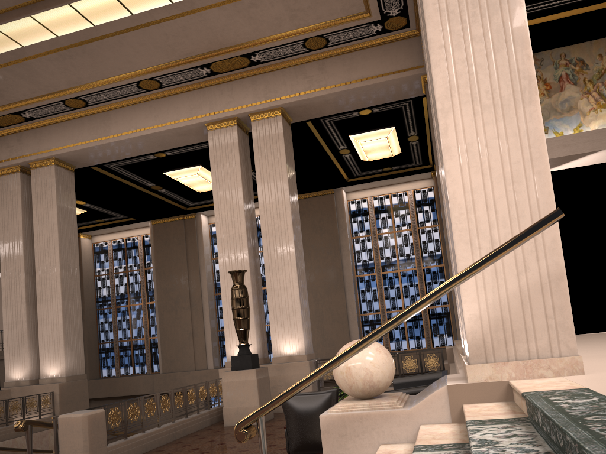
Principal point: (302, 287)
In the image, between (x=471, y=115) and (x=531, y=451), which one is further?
(x=471, y=115)

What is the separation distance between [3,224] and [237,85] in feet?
22.3

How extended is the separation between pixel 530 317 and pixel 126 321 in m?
18.6

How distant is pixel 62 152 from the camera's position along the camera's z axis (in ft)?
40.6

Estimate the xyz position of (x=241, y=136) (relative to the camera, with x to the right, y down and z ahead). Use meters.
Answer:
(-1.37, -3.35, 11.63)

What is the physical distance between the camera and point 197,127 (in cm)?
1173

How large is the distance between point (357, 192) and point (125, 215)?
819cm

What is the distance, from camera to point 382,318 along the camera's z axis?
1755 centimetres

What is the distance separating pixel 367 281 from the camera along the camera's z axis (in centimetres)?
1778

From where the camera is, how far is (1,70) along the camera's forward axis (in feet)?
34.1

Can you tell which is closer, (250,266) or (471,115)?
(471,115)

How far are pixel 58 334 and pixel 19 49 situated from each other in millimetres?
6092

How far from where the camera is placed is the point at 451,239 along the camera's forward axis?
163 inches

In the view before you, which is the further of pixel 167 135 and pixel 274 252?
pixel 167 135

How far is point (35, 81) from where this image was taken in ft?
35.8

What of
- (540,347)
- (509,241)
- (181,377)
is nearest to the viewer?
(509,241)

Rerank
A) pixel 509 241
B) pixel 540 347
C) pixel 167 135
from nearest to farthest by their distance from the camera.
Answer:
pixel 509 241
pixel 540 347
pixel 167 135

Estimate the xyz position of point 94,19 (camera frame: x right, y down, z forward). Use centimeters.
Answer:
(-366, -469, 914)

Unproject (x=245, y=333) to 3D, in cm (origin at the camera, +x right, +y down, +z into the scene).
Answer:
(-105, 86, 958)

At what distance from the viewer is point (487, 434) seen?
8.39ft

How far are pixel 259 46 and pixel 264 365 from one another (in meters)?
6.36

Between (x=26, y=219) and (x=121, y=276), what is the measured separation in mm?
7578

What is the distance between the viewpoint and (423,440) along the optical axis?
318cm
